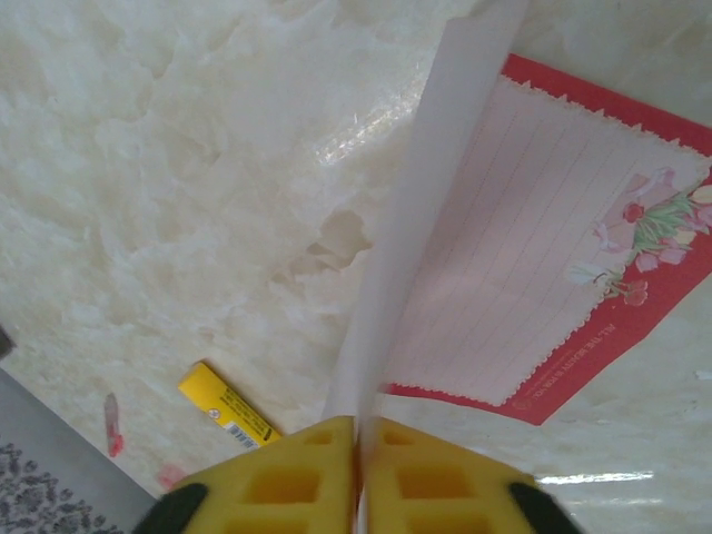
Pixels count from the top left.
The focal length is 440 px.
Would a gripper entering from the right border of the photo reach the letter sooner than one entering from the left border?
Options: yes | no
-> yes
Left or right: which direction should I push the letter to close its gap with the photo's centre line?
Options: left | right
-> left
